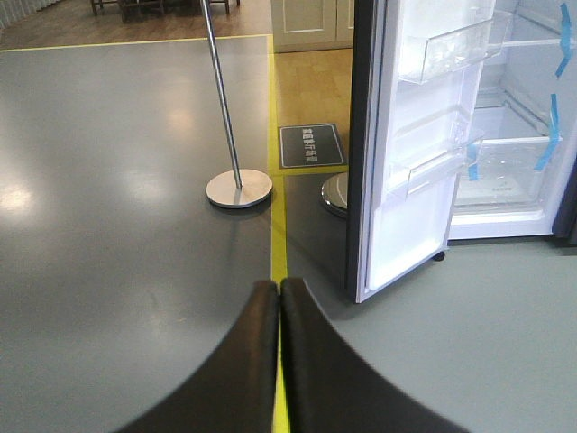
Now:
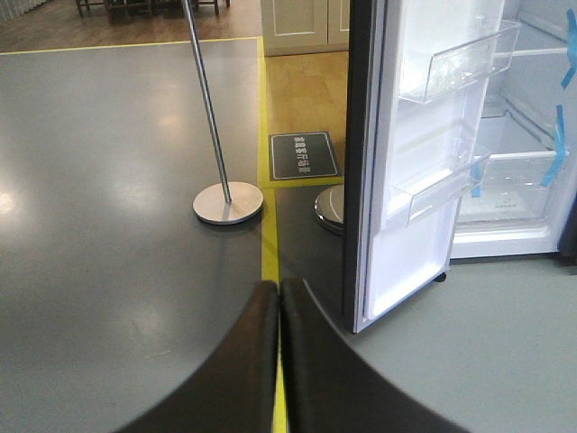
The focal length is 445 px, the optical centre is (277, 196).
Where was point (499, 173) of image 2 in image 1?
[496, 158]
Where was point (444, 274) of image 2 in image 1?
[442, 253]
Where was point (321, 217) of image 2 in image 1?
[328, 203]
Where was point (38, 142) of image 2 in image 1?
[56, 133]
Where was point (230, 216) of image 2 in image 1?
[241, 201]
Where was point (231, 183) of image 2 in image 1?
[242, 170]
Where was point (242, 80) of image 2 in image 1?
[251, 75]
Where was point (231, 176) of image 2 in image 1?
[242, 164]
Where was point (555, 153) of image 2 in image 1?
[549, 139]
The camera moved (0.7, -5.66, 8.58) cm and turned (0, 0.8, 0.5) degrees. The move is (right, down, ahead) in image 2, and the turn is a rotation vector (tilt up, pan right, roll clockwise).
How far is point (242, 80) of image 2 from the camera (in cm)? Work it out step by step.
Same point in image 1: (251, 75)
Lens distortion: small
With the camera's turn undone = (251, 75) rotated by (0, -0.8, -0.5) degrees = (244, 75)
Shift in y = 75 - 80 = -5 px, too small to triangulate
Depth by eye ≈ 300.7 cm
